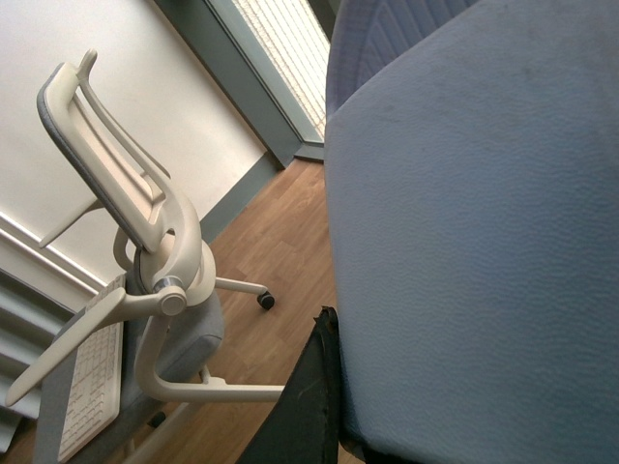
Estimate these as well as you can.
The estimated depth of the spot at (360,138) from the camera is 8 cm.
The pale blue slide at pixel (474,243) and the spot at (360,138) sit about 3 cm from each other.
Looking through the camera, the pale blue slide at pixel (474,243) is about 6 cm away.
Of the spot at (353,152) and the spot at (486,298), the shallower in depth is the spot at (486,298).
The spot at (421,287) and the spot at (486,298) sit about 1 cm from each other.
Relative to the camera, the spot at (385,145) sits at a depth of 7 cm.
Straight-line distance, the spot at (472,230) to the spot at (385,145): 2 cm.
